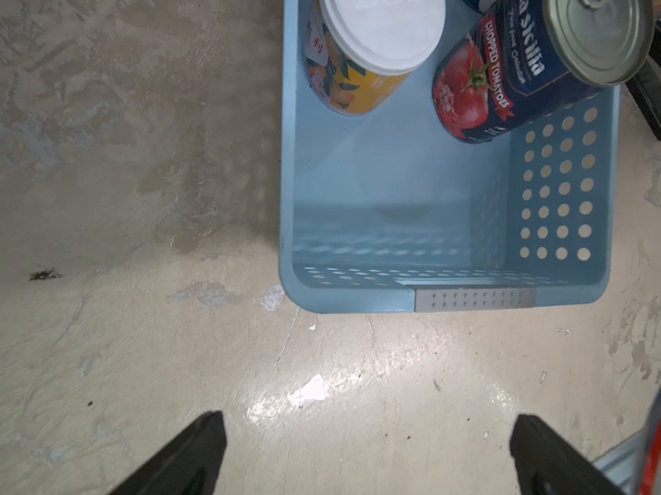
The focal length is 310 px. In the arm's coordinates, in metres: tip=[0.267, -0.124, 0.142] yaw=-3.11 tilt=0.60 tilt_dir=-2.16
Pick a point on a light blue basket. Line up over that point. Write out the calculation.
Light blue basket: at (423, 221)
Going straight down, the gripper lands at: (308, 335)
Gap right in the picture ~ 0.091 m
Gap up in the picture ~ 0.078 m
Picture right, in the arm's axes = (cos(yaw), sin(yaw)) = (cos(-3.11), sin(-3.11)) = (-1.000, -0.032)
Picture up, in the arm's axes = (-sin(yaw), cos(yaw)) = (0.032, -1.000)
Move = gap right * picture right + gap up * picture up = 0.091 * (-1.000, -0.032) + 0.078 * (0.032, -1.000) = (-0.089, -0.081) m
Goal = tip + move = (0.267, -0.124) + (-0.089, -0.081) = (0.178, -0.205) m
Distance to move = sqrt((-0.089)**2 + (-0.081)**2) = 0.120 m
Lined up before the move (within 0.02 m)? 0.120 >= 0.02, so no
